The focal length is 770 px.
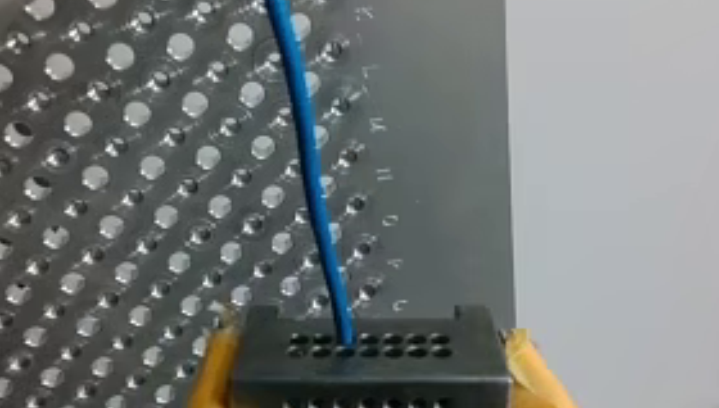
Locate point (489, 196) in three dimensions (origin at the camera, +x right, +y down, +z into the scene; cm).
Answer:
(5.1, -0.3, 30.5)

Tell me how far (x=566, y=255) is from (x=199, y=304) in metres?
0.748

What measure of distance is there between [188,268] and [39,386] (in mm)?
80

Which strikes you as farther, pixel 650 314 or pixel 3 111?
pixel 650 314

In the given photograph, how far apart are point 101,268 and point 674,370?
109.5cm

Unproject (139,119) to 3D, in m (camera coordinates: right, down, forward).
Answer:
(-0.076, -0.029, 0.270)

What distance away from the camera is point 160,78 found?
0.268m

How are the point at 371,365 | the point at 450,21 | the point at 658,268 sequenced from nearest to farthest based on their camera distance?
the point at 371,365, the point at 450,21, the point at 658,268

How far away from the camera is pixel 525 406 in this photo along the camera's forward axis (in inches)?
4.43

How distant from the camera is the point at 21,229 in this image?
0.280 m

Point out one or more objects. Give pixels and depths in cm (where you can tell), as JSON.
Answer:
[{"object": "black perforated block", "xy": [368, 363], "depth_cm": 11.4}, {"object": "cable", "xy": [304, 111]}]

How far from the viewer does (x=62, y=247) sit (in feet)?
0.935

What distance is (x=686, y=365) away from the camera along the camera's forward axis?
118.4cm

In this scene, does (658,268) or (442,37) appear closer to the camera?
(442,37)

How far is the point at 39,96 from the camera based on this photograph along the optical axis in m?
0.262

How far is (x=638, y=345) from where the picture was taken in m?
1.144

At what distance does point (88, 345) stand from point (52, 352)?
0.046 feet

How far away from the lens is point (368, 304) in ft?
1.039
